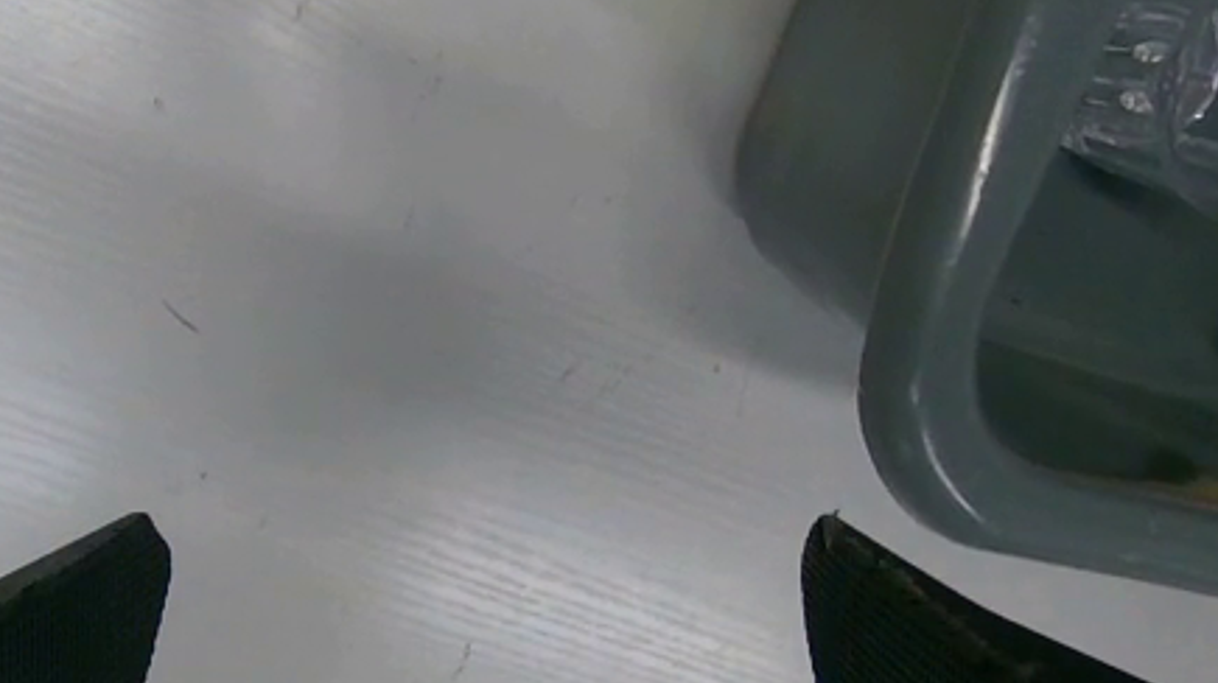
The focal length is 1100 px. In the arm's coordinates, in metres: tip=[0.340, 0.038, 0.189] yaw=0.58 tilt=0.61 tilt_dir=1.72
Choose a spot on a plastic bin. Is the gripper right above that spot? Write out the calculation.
Plastic bin: at (1071, 398)
Spot straight below the gripper: (326, 267)
Offset right in the image ≈ 0.251 m
Offset up in the image ≈ -0.055 m
Image right, in the arm's axes = (cos(yaw), sin(yaw)) = (cos(0.58), sin(0.58)) = (0.836, 0.548)
Image up, in the arm's axes = (-sin(yaw), cos(yaw)) = (-0.548, 0.836)
Move = offset right · image right + offset up · image up = 0.251 · (0.836, 0.548) + (-0.055) · (-0.548, 0.836) = (0.240, 0.092) m
Goal = tip + move = (0.340, 0.038) + (0.240, 0.092) = (0.580, 0.130) m
Distance to move = √(0.240² + 0.092²) = 0.257 m
Lined up (within 0.02 m)? 0.257 ≥ 0.02, so no
